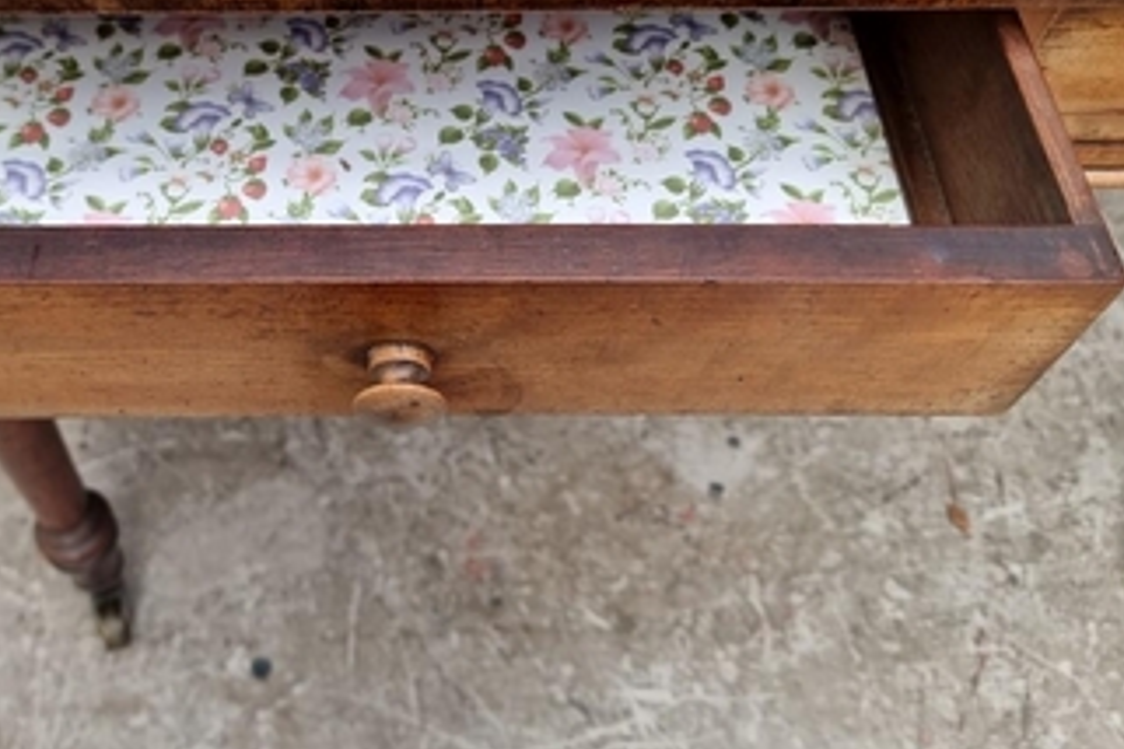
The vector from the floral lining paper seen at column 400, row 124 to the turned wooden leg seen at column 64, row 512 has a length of 28 cm.
